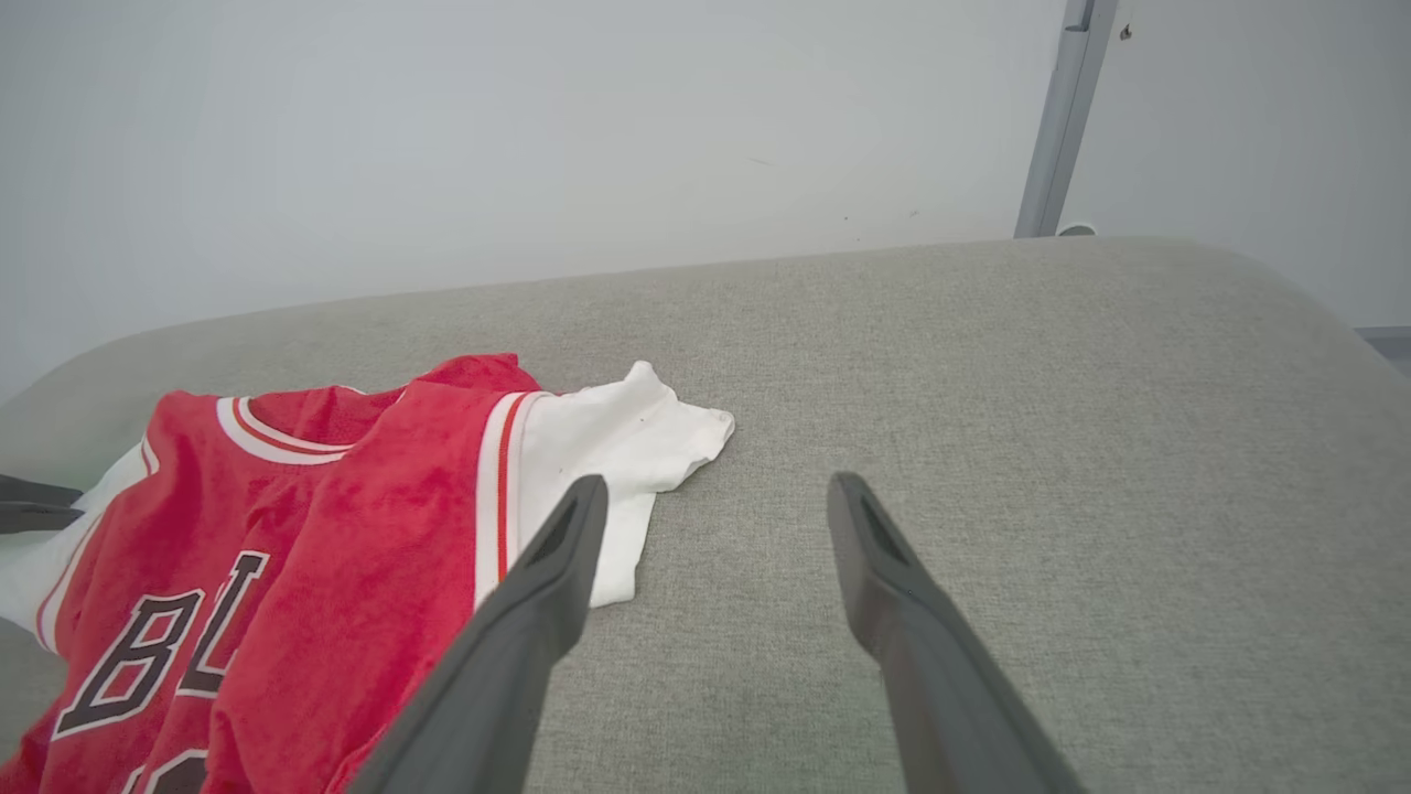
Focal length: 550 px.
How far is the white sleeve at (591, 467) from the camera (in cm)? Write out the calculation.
True size ≈ 6.7 cm
Edge pixels: (523, 426), (653, 504)
Size in pixels = sqrt((653 - 523)^2 + (504 - 426)^2) = 152 px
Depth = focal length * true size / size in pixels = 550 * 6.7 / 152 = 24.2 cm
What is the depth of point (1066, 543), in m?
0.210
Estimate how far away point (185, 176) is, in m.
0.552
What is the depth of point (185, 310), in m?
0.669
